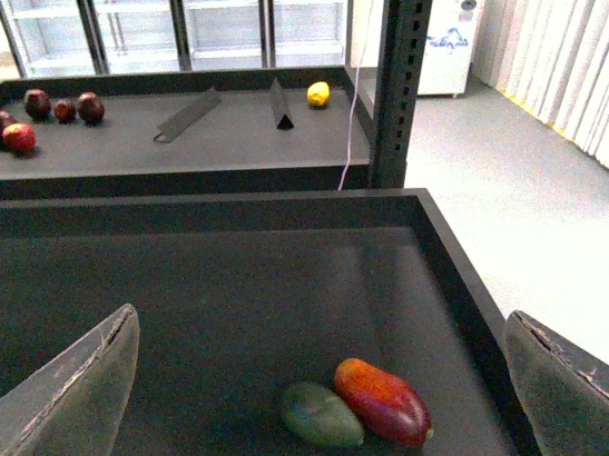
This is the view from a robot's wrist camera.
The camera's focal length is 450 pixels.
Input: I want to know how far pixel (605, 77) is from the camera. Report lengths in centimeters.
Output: 253.9 cm
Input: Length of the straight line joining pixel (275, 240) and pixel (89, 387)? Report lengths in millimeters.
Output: 740 mm
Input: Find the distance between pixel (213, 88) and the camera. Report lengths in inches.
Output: 57.7 in
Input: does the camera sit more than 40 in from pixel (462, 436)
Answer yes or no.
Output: No
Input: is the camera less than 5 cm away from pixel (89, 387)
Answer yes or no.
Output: No
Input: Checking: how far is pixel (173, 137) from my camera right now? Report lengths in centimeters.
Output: 117.9 cm
